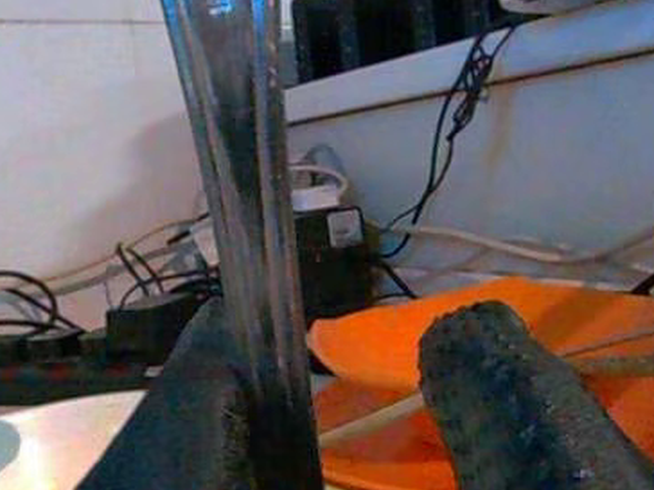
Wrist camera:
From the lens, the spot at pixel (20, 45) is about 28.9 inches away.
Between the spot at pixel (441, 69) and the spot at pixel (114, 230), the nearer to the camera turns out to be the spot at pixel (441, 69).
From where the picture was taken, the spot at pixel (121, 17) is about 31.3 inches away.
The camera is separated from the spot at pixel (532, 350) by 3.3 inches.
A straight line from the spot at pixel (532, 350) to the spot at pixel (20, 45) would be 30.1 inches long.
The estimated depth of the spot at pixel (473, 153) from the camera is 24.1 inches.
The camera sees the spot at pixel (482, 106) at a depth of 23.6 inches.
